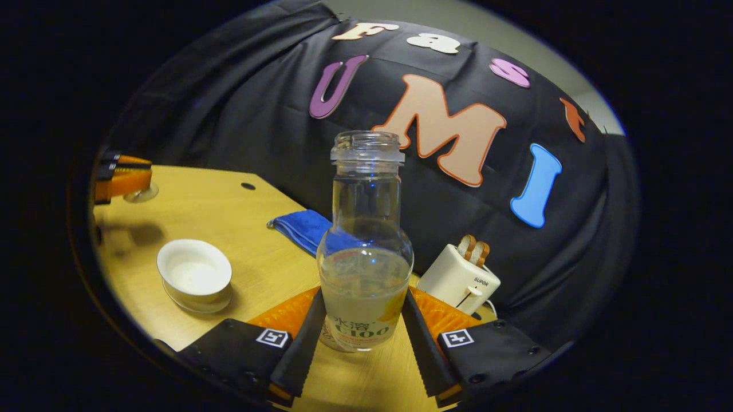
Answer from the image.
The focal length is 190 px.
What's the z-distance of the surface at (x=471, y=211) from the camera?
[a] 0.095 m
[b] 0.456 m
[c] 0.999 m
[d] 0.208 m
[b]
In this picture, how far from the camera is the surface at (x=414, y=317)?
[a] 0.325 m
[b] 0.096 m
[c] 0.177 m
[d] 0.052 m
[b]
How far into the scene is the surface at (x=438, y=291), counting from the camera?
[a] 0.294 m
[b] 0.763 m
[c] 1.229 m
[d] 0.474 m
[a]
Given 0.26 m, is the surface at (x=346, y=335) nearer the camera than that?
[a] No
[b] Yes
[b]
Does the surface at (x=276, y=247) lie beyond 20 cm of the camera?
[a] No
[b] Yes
[b]
